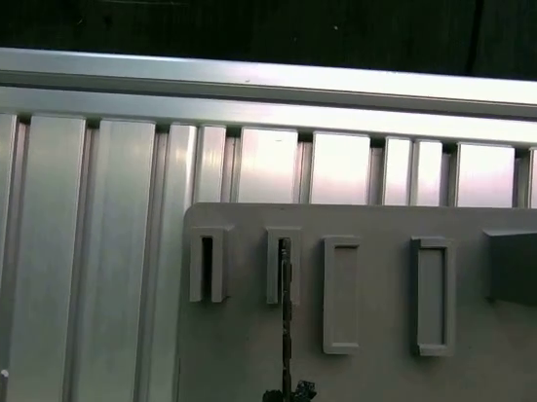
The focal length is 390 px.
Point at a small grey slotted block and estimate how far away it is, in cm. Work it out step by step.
Pixel: (529, 262)
Opposite edges: (528, 232), (528, 305)
Size in the image = 305 - 232 = 73 px
Physical size ≈ 3.3 cm
Depth = focal length × physical size / size in the image = 390 × 3.3 / 73 = 17.6 cm
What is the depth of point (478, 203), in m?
0.208
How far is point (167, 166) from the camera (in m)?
0.211
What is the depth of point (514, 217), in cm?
20.4
